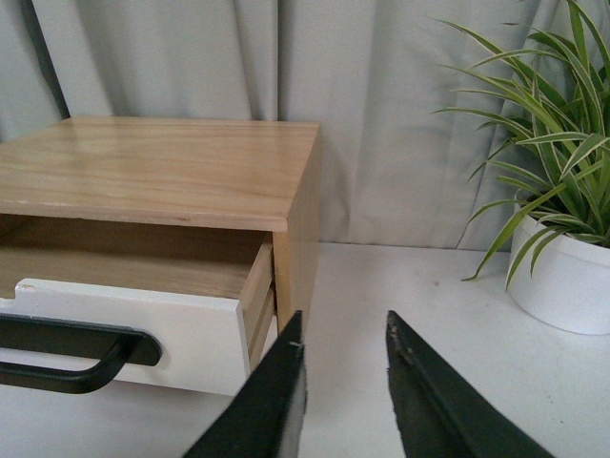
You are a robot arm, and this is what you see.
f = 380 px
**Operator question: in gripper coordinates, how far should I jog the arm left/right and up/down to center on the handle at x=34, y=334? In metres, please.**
Shift 0.178 m left and 0.103 m down.

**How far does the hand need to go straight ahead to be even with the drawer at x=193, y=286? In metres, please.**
0.186 m or so.

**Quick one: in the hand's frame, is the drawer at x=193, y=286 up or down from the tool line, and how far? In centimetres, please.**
Go 13.5 cm down.

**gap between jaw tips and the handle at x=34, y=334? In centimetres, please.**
22.7 cm in a straight line.

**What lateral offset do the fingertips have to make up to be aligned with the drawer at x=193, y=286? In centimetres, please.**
Roughly 10.6 cm left.

